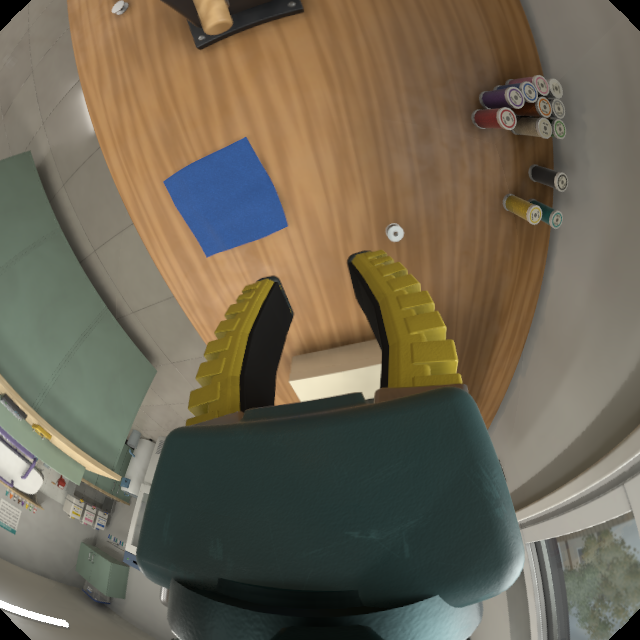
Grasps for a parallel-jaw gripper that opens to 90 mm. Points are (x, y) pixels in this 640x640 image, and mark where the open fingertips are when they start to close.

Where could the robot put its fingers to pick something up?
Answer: [[543, 192], [548, 159]]

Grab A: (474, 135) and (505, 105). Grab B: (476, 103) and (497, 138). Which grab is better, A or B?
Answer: B

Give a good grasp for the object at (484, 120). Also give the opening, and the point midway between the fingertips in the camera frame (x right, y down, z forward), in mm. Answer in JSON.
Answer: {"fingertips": [[471, 98], [507, 140]], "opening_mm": 65, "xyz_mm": [186, -218, 179]}

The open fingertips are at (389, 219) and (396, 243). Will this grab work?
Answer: Yes

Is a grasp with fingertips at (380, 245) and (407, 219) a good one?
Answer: Yes

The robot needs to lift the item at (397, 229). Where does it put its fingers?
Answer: [[380, 241], [406, 221]]

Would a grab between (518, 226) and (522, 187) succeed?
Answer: Yes

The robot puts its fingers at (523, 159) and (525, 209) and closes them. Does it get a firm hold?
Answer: No

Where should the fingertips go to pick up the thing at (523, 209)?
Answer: [[514, 223], [525, 191]]

